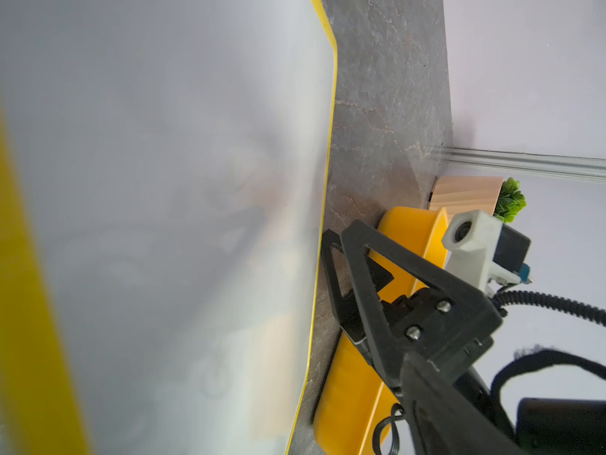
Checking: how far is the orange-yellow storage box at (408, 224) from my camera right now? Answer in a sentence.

The distance between the camera and the orange-yellow storage box at (408, 224) comes out to 32.4 centimeters.

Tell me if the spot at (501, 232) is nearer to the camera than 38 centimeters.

Yes.

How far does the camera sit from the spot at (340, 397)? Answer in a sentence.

From the viewpoint of this photo, the spot at (340, 397) is 31.8 centimeters away.

